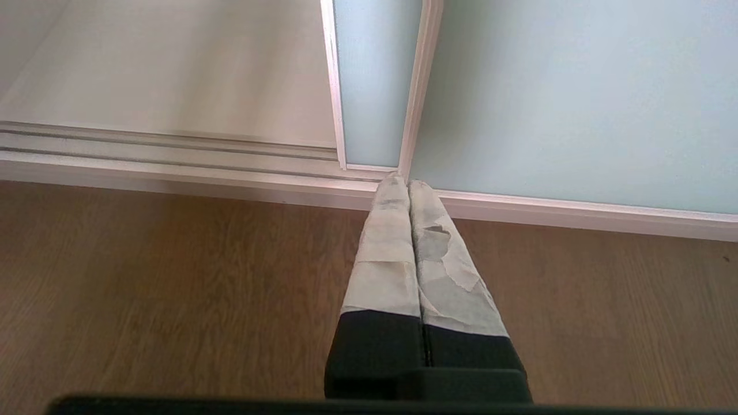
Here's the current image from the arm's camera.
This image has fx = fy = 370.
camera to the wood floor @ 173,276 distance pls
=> 72.9 cm
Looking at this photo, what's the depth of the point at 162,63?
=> 86.7 cm
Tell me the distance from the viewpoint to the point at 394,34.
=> 45.0 cm
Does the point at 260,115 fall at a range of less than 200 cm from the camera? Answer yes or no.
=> yes
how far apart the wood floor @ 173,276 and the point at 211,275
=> 7.3 cm
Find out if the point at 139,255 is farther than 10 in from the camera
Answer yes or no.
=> yes
